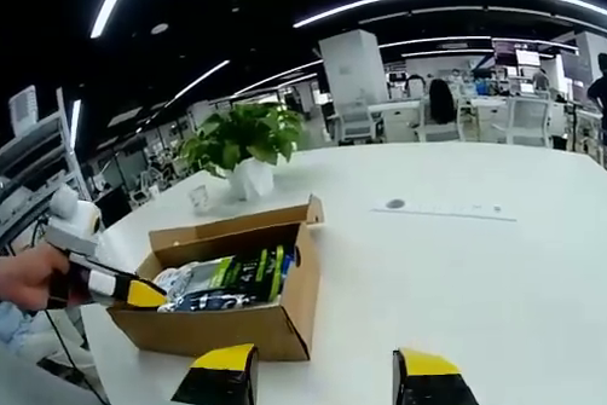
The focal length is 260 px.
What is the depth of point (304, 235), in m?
0.315
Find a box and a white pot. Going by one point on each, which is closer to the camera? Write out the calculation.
Box: pixel (281, 328), depth ≈ 22.0 cm
White pot: pixel (252, 180), depth ≈ 73.7 cm
Compare the depths: 22.0 < 73.7
Closer: box
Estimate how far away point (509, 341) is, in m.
0.193
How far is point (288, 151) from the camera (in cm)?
76.7
